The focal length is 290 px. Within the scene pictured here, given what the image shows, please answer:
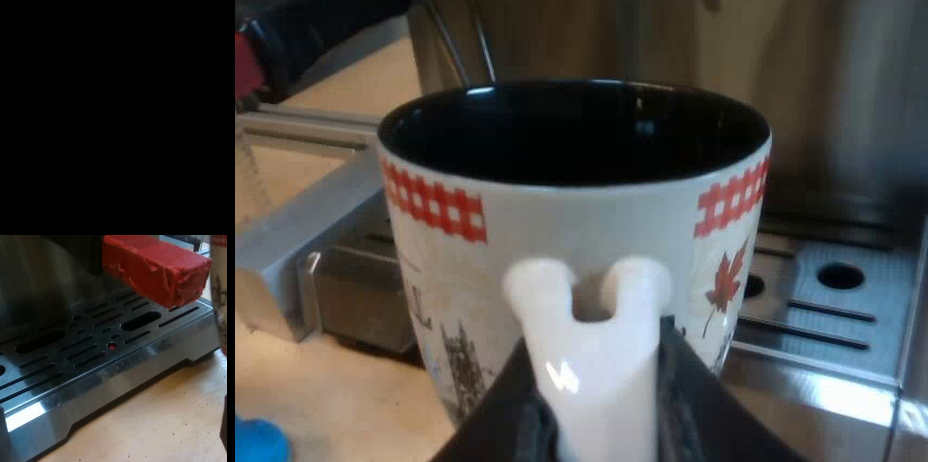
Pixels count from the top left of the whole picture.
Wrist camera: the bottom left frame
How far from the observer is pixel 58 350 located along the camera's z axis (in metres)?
0.288

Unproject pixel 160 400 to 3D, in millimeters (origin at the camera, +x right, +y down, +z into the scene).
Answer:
(50, 55, 303)

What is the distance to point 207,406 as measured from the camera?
297 mm

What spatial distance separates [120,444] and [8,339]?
156mm

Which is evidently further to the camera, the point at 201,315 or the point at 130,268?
the point at 201,315

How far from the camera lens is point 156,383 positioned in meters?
0.322

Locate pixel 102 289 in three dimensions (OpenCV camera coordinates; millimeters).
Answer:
(-14, -76, 372)

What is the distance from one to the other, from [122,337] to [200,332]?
0.094 meters

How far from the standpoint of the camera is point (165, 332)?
12.08 inches

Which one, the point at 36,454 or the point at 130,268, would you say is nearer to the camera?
the point at 130,268

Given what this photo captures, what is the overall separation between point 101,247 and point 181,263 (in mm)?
41

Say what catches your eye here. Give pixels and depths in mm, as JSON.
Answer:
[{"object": "steel drip tray", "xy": [105, 373], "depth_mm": 263}, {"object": "wooden table", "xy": [162, 424], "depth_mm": 279}]

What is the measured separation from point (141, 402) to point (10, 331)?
159 mm

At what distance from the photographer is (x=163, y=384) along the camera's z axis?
1.054 ft

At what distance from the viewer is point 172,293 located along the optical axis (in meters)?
0.109

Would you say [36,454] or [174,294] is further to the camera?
[36,454]

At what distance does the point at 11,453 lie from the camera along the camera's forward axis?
0.222 metres

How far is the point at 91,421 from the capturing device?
0.926 ft
